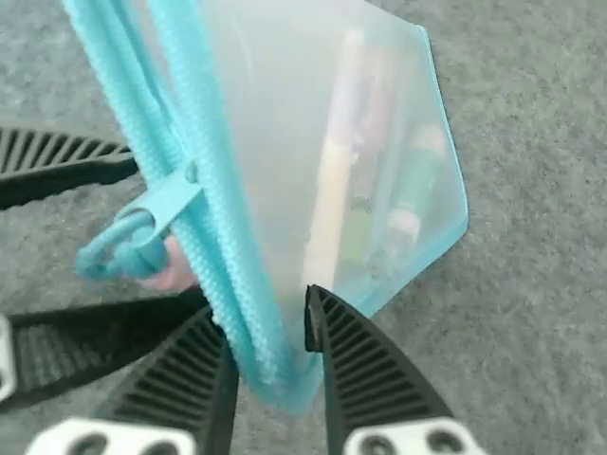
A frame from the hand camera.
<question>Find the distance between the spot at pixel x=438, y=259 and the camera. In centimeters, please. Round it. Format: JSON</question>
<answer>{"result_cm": 26}</answer>
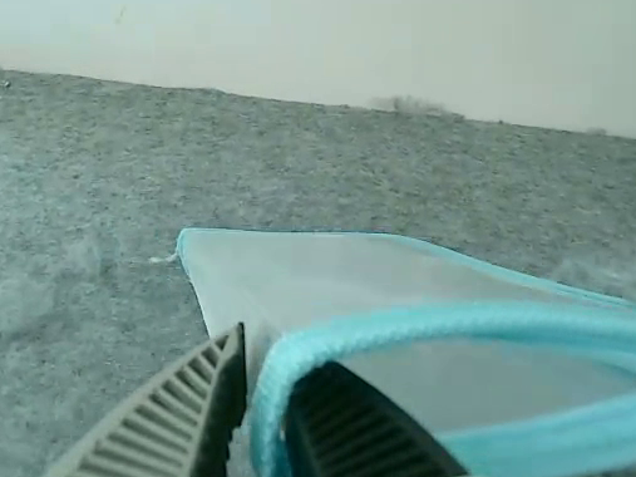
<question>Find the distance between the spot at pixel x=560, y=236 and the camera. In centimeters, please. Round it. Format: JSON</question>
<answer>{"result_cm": 36}</answer>
